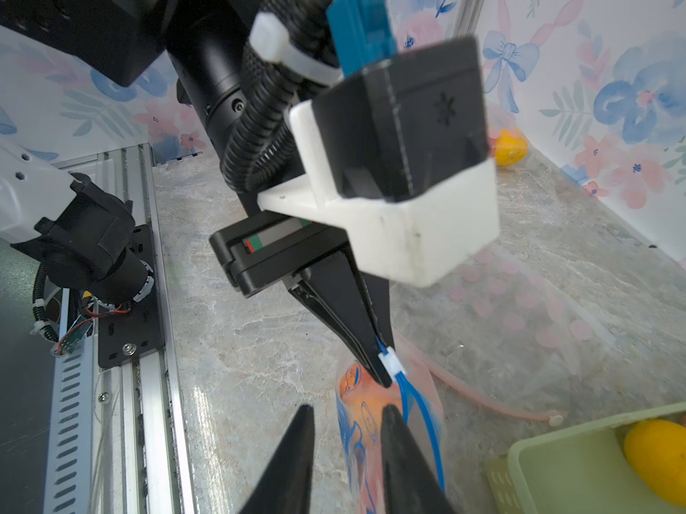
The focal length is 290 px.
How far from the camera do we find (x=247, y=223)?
4.92 inches

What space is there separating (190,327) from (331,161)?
1.256ft

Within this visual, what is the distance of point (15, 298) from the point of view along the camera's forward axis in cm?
40.1

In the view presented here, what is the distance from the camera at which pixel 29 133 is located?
0.51 m

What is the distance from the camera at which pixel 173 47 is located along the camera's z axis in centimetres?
14.7

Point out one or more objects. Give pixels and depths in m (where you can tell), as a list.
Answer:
- white zip tie (276, 37)
- blue plug (362, 31): 0.058 m
- white printed bracket (407, 235): 0.060 m

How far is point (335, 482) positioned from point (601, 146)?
2.140 ft

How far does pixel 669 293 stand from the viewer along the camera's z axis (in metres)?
0.42

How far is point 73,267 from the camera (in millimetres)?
294

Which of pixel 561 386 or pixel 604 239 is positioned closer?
pixel 561 386

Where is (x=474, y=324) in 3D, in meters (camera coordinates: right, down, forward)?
(0.178, 0.085, 0.387)

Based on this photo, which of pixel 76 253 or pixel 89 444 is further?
pixel 89 444

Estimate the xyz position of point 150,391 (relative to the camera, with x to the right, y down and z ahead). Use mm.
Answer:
(-224, 146, 342)

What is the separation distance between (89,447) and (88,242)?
0.664 feet

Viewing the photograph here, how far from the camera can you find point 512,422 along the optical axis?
326 millimetres

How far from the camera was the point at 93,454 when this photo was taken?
30.7 cm

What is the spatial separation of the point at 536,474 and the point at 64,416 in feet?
1.68

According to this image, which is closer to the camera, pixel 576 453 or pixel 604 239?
pixel 576 453
